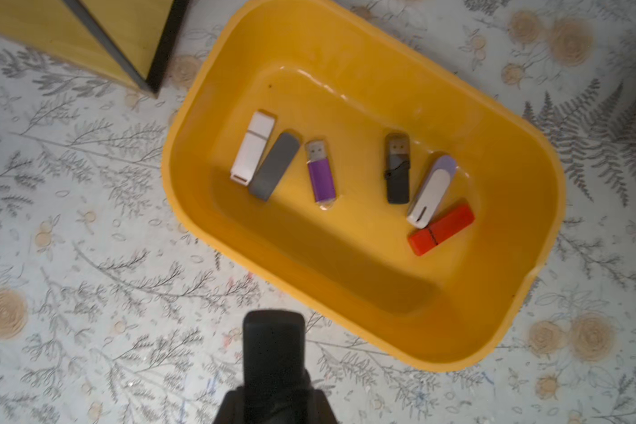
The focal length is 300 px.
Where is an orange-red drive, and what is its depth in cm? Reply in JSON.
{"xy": [426, 238], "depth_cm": 24.8}
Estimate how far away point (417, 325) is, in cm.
24.4
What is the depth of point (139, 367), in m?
0.25
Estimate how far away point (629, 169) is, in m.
0.26
